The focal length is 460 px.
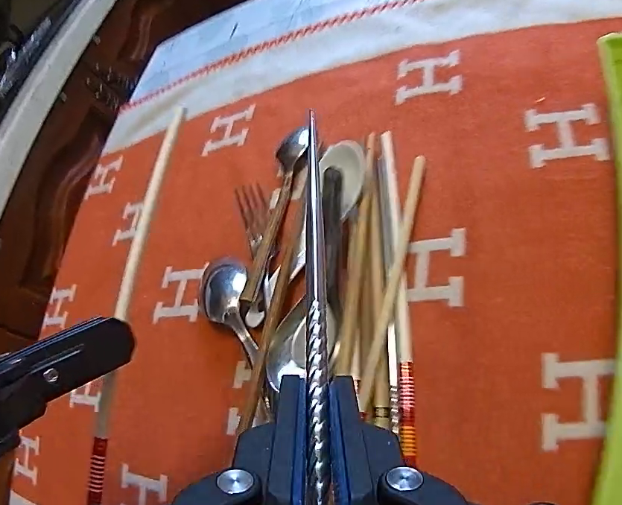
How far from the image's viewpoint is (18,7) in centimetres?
108.8

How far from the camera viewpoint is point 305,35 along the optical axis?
1.595ft

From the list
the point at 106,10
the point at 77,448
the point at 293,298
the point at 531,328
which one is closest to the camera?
the point at 531,328

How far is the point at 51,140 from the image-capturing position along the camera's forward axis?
0.670 meters

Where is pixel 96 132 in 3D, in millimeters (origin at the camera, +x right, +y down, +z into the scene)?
(-404, -231, 772)

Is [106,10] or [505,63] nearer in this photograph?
[505,63]

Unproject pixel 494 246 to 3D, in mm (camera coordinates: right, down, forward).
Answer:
(114, -5, 268)

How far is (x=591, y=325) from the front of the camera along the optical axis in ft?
0.714

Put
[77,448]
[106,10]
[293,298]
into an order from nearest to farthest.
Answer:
[293,298]
[77,448]
[106,10]

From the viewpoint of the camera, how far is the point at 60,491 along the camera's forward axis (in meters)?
0.352

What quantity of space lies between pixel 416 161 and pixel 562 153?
10.5cm

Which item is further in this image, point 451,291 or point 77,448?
point 77,448

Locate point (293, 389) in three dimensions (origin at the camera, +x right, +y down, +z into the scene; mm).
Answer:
(-4, 36, 115)

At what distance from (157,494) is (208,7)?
1283 millimetres

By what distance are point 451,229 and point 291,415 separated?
8.50 inches

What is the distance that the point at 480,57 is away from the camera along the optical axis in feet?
1.125

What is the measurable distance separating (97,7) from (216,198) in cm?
70.5

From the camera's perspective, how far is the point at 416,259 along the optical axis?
29.1 cm

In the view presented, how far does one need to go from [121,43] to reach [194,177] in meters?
0.627

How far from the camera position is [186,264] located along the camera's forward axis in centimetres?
39.9

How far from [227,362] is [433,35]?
1.119 ft

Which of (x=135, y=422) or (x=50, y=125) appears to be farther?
(x=50, y=125)

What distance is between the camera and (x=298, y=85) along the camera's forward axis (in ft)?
1.451
